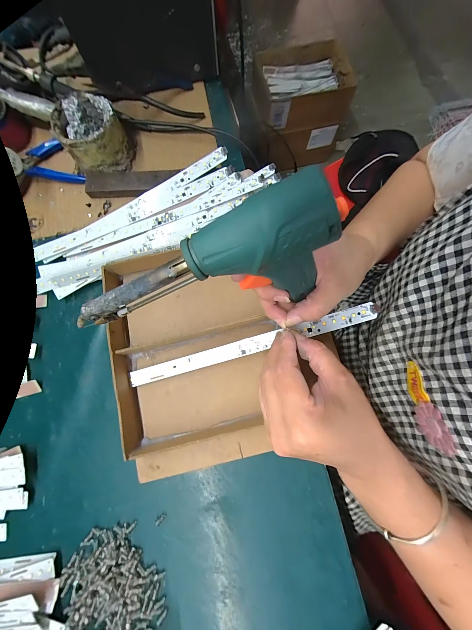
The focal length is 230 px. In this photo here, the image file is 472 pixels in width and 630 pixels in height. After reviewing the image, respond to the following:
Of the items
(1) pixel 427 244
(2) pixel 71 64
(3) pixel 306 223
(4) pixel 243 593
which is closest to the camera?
(3) pixel 306 223

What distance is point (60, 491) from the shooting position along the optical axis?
26.5 centimetres

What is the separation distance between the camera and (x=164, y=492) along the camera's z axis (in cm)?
26.4

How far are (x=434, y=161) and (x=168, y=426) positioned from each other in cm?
42.7

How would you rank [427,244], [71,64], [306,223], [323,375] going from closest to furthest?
1. [306,223]
2. [323,375]
3. [427,244]
4. [71,64]

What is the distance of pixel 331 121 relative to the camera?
1.024 meters

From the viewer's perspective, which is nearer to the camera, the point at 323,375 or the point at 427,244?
the point at 323,375

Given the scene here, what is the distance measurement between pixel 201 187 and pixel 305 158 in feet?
3.473

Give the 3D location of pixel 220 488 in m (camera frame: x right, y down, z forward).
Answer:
(-0.018, 0.193, 0.262)

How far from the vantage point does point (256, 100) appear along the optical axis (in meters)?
0.857

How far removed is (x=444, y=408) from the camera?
18.1 centimetres

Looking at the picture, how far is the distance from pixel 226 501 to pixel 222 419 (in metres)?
0.084

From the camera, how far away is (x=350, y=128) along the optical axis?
3.876 ft

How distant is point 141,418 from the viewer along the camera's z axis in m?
0.277

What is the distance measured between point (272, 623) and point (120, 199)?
0.528m

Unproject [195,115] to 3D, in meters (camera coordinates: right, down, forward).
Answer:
(-0.060, -0.295, 0.347)

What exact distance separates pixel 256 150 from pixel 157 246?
3.135 feet

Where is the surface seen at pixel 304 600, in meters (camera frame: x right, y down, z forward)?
(0.071, 0.291, 0.240)

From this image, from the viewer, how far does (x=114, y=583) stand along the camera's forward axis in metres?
0.236

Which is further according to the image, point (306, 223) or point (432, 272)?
point (432, 272)

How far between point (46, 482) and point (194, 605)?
20.5 cm

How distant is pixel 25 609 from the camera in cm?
22.1

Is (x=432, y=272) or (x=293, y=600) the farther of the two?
(x=293, y=600)
